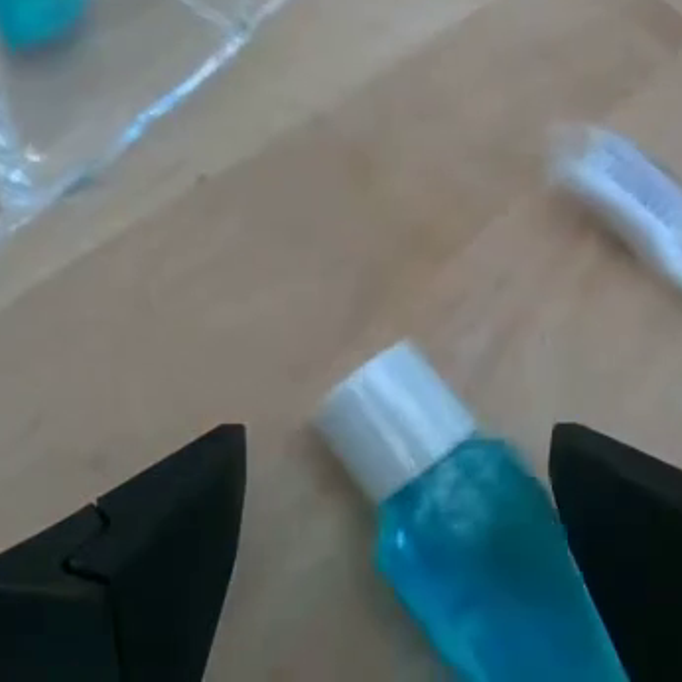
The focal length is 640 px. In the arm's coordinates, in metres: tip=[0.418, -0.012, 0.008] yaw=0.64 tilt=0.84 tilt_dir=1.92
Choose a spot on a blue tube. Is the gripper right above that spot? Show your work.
Blue tube: at (470, 546)
Spot straight below the gripper: (395, 444)
Gap right in the image ~ 0.010 m
Gap up in the image ~ -0.017 m
Image right, in the arm's axes = (cos(yaw), sin(yaw)) = (cos(0.64), sin(0.64)) = (0.802, 0.597)
Image up, in the arm's axes = (-sin(yaw), cos(yaw)) = (-0.597, 0.802)
Move = gap right * image right + gap up * image up = 0.010 * (0.802, 0.597) + (-0.017) * (-0.597, 0.802) = (0.018, -0.008) m
Goal = tip + move = (0.418, -0.012) + (0.018, -0.008) = (0.436, -0.020) m
Length of the move = sqrt(0.018**2 + (-0.008)**2) = 0.01970 m
Lined up (within 0.02 m)? 0.01970 < 0.02, so yes
